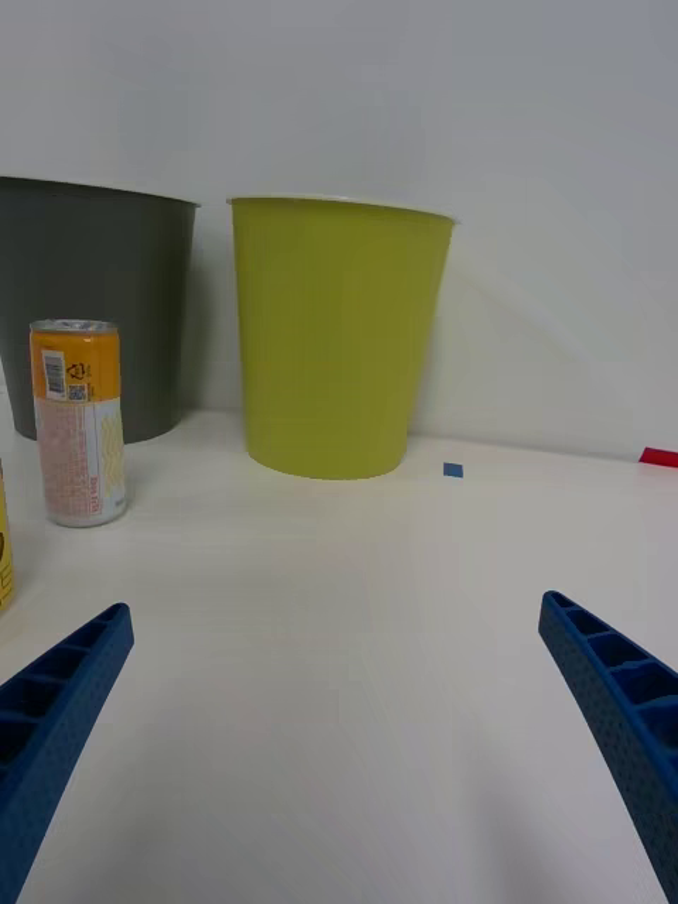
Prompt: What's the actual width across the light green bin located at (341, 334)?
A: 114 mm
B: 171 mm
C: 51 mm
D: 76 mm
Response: B

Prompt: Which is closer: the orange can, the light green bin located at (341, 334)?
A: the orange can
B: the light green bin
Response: A

